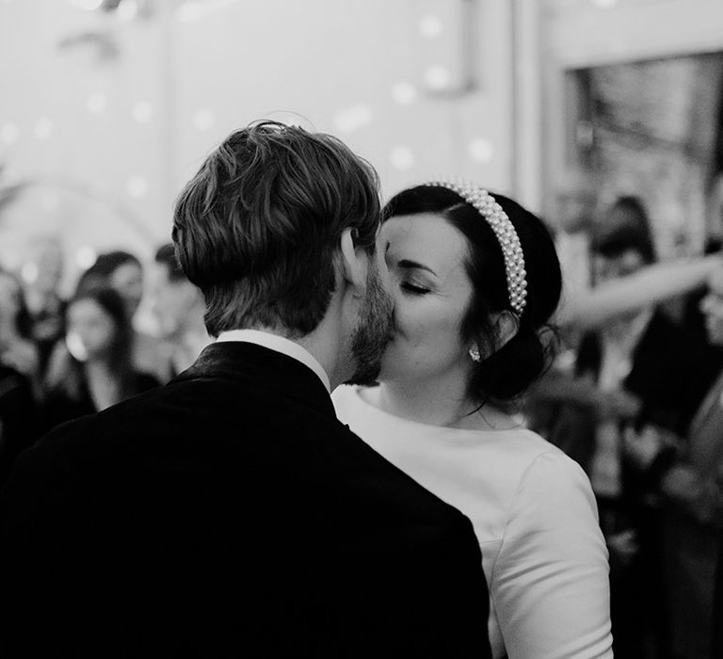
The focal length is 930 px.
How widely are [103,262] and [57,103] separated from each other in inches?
34.7

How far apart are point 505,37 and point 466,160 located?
1.28 ft

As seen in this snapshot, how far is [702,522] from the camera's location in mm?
2451

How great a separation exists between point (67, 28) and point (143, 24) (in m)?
0.46

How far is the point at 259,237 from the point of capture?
3.59ft

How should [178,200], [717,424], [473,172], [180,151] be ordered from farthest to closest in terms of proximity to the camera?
[180,151], [473,172], [717,424], [178,200]

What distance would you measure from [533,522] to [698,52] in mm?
1663

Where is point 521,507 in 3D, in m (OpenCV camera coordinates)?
(0.24, 0.27, 1.41)

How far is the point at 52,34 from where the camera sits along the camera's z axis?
4.31 meters

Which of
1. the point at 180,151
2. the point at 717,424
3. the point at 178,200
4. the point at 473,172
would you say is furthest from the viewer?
the point at 180,151

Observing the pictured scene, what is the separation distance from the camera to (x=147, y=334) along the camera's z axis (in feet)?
12.9

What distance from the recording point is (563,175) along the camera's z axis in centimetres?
272

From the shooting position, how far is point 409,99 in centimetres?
313

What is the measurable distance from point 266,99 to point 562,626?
8.79ft

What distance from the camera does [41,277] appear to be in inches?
164

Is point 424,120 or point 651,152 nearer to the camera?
point 651,152

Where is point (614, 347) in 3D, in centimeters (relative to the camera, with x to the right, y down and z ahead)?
(71, 5, 262)

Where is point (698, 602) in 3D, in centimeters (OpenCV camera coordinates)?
(90, 73, 249)

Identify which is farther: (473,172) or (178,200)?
(473,172)

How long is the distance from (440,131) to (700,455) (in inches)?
51.4

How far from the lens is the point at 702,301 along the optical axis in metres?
2.46

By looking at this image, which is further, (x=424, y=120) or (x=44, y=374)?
(x=44, y=374)

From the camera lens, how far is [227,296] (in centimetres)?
115
